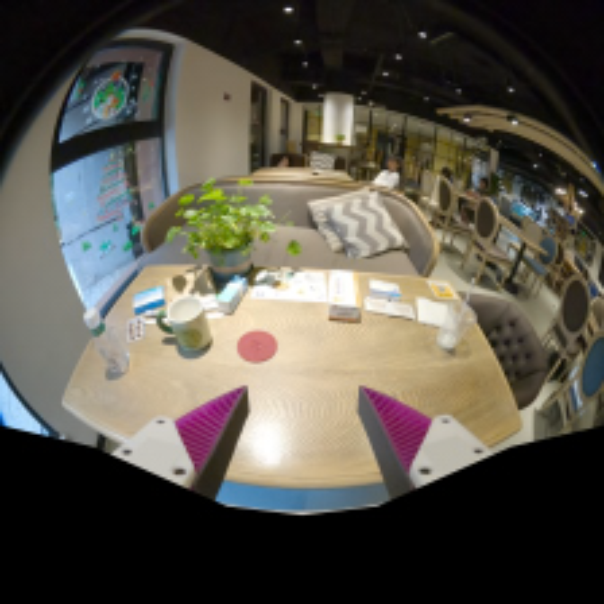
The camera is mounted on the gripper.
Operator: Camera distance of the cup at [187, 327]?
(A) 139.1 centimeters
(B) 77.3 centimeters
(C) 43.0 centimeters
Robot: C
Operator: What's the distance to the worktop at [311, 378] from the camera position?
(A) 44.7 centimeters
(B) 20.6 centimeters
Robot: A
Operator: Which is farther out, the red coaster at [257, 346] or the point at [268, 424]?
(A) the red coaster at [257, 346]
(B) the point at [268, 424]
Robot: A
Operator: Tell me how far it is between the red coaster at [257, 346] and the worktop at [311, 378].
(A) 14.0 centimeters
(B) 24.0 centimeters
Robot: A
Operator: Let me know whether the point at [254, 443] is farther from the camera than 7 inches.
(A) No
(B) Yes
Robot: B
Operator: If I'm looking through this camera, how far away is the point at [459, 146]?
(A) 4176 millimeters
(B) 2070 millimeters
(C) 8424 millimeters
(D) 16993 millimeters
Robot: A
